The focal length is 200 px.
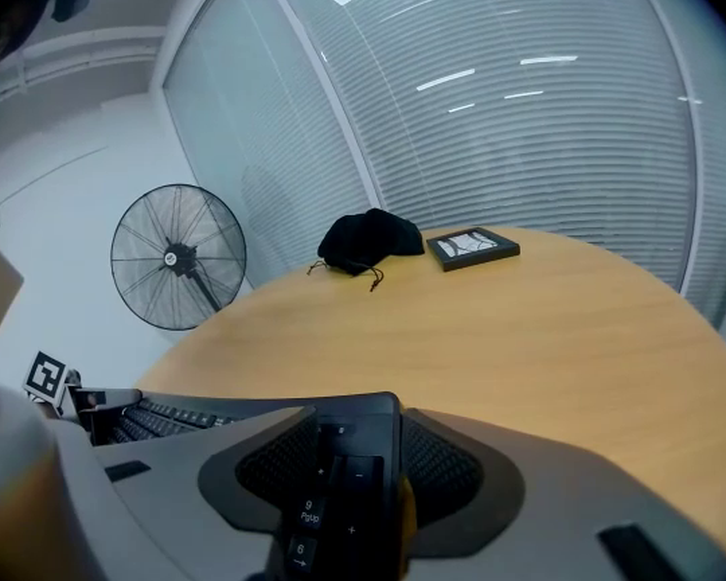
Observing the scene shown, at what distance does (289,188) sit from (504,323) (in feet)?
3.05

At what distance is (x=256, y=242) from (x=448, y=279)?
1.16 m

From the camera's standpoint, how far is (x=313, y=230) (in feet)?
2.88

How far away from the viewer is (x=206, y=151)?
0.91 m

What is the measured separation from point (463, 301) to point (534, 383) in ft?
0.37

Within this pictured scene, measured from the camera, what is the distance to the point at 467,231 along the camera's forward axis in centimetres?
35.2

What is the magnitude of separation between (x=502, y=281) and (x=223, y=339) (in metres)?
0.48

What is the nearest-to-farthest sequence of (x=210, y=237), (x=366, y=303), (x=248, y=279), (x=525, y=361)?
(x=525, y=361) → (x=366, y=303) → (x=210, y=237) → (x=248, y=279)

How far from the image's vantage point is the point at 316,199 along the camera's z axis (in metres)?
0.79

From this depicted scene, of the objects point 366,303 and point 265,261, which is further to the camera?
point 265,261

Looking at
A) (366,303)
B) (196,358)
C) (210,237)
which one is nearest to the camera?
(366,303)

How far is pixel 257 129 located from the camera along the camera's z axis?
2.364 ft

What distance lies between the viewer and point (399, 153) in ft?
1.89

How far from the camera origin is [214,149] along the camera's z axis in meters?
0.88

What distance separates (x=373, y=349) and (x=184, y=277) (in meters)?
1.20

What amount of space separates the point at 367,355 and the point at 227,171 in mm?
1272

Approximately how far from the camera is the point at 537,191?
1.459 ft

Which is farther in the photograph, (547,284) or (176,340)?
(176,340)

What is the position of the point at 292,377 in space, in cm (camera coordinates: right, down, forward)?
(-7.2, 8.8, 19.0)

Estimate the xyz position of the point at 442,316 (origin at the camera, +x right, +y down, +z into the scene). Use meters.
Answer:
(0.079, 0.025, 0.191)

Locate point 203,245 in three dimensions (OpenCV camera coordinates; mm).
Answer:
(-849, -252, 919)

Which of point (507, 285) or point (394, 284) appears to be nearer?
point (507, 285)

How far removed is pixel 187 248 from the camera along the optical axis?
34.42 inches
